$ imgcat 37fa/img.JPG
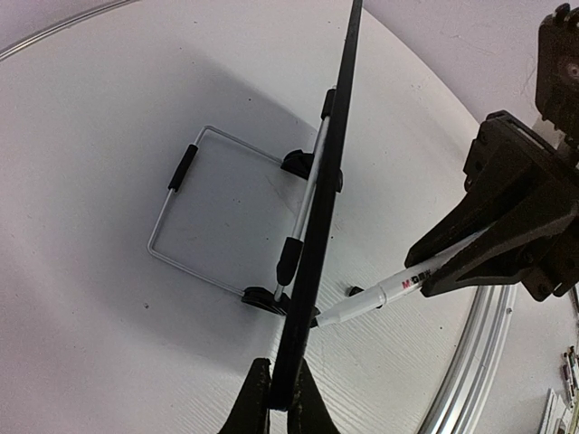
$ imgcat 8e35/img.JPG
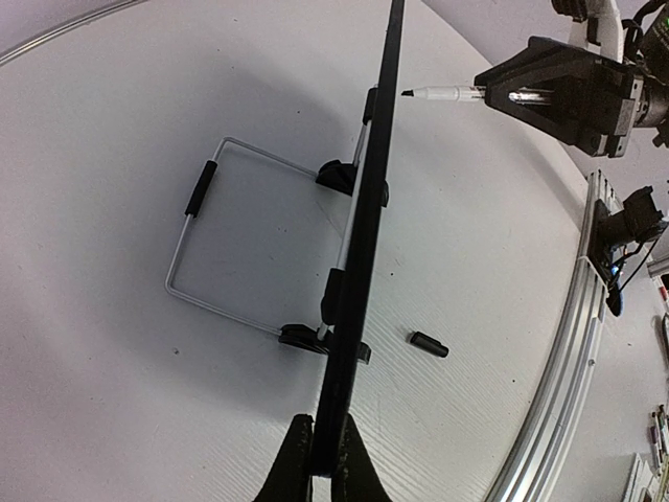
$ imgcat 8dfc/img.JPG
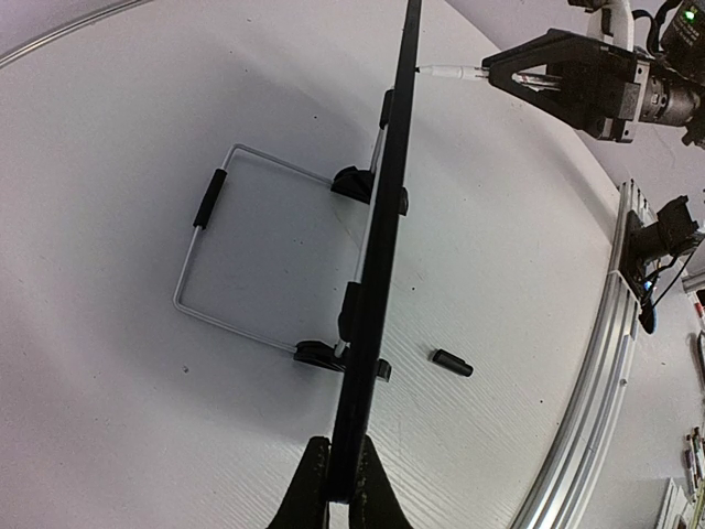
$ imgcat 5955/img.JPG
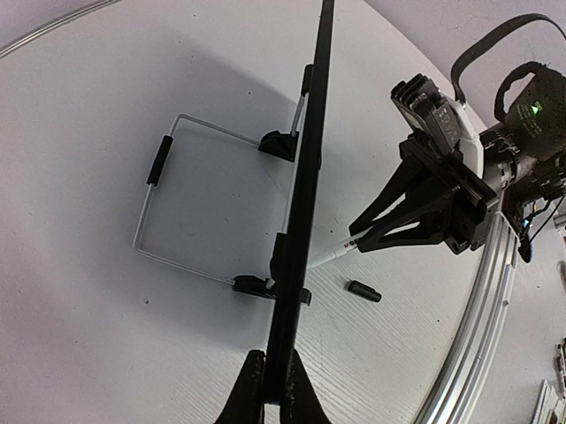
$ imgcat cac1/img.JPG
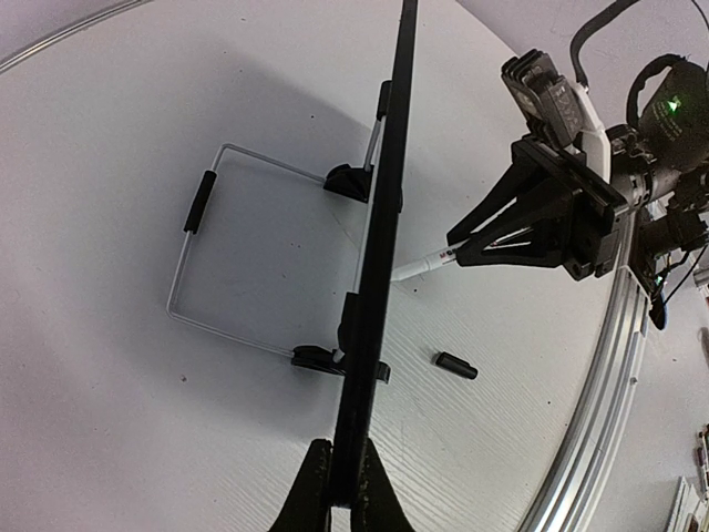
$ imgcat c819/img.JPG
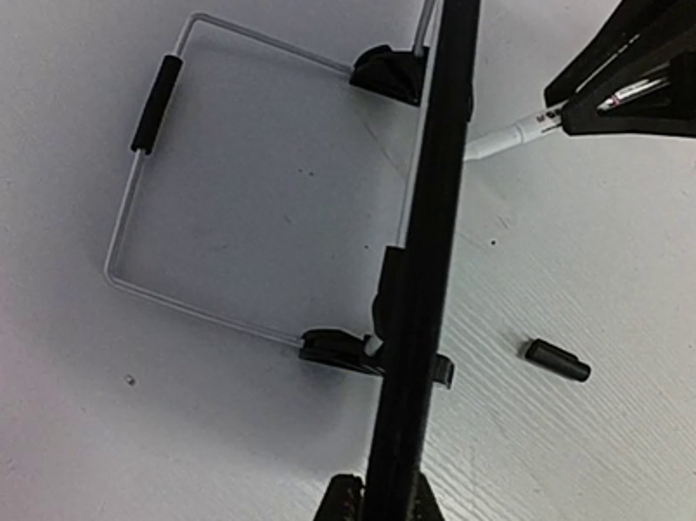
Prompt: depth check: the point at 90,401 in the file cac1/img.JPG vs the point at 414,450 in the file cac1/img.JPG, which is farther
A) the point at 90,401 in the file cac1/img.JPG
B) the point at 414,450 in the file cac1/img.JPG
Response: B

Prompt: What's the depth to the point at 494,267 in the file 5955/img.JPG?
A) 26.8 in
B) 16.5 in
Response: B

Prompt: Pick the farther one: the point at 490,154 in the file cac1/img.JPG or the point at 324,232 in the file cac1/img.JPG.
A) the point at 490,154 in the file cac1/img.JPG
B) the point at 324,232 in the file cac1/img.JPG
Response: A

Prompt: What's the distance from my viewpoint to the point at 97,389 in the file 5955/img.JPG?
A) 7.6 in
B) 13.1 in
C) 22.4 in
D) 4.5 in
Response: A

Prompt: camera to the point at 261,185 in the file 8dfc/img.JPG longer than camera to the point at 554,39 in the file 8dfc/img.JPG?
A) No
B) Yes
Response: B

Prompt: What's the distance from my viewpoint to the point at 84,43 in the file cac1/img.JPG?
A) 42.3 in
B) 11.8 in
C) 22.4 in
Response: B

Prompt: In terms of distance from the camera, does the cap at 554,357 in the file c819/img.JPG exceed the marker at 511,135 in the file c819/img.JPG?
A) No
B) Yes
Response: B

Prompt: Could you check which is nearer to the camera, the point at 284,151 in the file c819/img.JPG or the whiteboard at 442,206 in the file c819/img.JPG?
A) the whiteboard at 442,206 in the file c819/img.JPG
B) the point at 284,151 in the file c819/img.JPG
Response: A

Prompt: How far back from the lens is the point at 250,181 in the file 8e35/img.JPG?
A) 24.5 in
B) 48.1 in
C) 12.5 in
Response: C

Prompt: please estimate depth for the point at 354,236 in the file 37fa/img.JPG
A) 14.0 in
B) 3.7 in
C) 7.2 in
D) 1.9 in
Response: A

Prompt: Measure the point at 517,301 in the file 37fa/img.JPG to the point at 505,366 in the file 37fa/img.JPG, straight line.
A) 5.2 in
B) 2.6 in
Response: A

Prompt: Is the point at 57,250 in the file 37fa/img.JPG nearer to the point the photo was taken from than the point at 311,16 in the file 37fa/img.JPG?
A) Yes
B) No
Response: A

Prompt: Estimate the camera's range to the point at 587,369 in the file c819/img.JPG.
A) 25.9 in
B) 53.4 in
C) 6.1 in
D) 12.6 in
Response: D

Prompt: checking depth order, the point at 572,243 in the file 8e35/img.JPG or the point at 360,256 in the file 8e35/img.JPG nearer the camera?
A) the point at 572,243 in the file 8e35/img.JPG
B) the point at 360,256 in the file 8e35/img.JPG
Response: B

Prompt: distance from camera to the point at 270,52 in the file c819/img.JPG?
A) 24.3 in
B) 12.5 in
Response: B

